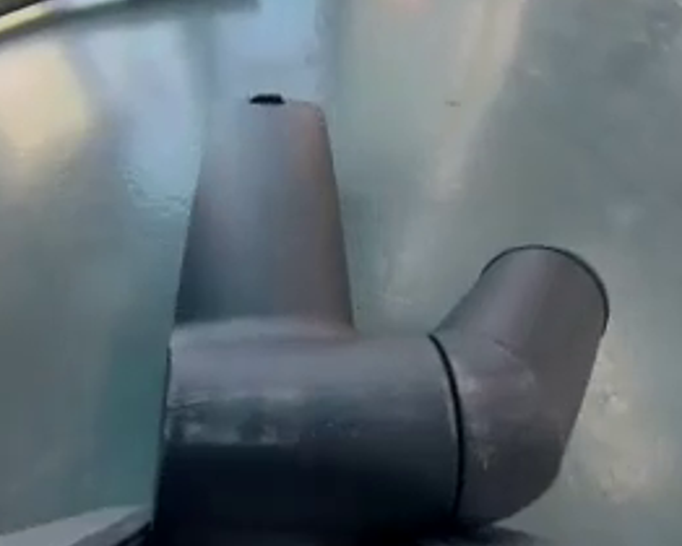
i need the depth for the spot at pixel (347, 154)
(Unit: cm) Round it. About 19 cm.
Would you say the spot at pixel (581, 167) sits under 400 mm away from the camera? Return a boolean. True
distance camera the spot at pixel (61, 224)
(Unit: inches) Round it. About 6 in.
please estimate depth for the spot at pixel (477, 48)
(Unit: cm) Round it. About 26 cm.
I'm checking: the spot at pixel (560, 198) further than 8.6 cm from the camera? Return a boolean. True
